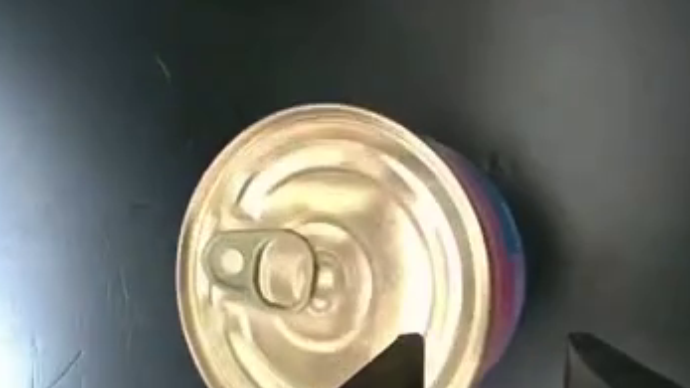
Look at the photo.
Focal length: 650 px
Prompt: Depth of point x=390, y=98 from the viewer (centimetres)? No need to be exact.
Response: 19

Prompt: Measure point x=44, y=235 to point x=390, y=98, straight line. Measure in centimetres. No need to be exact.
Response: 16

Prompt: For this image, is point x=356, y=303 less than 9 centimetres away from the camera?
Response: no

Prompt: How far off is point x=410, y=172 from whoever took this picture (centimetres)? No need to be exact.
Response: 14

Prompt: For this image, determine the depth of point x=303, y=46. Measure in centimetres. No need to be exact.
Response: 21

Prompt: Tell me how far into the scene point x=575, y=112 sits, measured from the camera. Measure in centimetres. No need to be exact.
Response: 17

